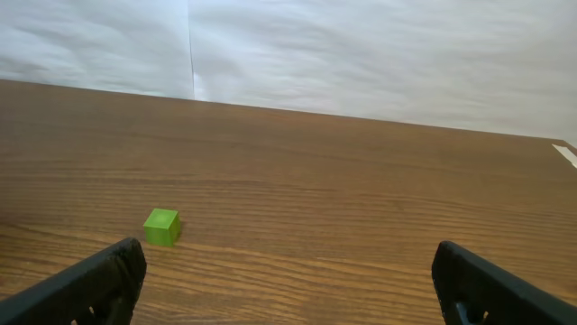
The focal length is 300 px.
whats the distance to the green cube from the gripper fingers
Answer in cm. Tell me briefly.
About 23.4 centimetres from the green cube.

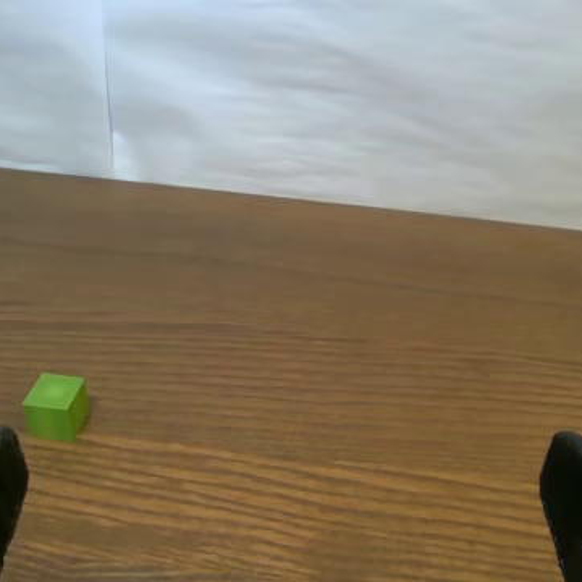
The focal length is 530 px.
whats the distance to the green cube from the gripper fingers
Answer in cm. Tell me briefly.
About 23.4 centimetres from the green cube.

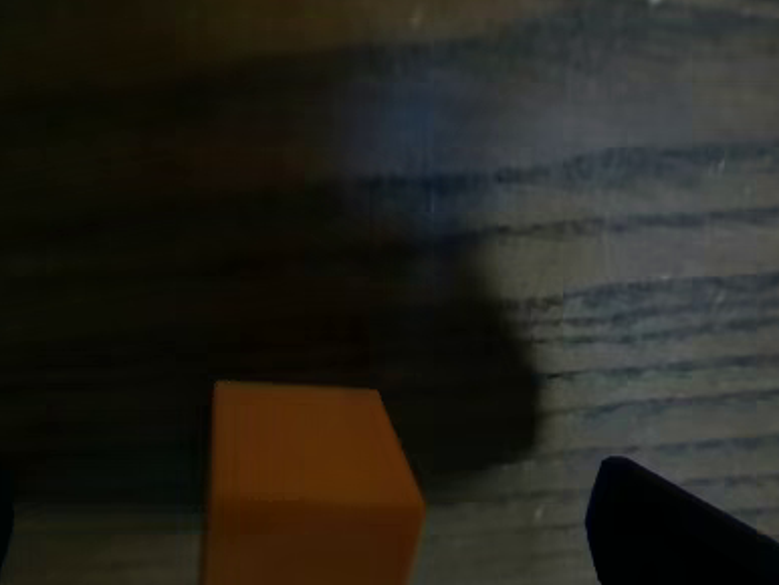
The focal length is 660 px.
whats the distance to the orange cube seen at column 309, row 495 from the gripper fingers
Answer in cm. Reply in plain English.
About 2.0 centimetres from the orange cube seen at column 309, row 495.

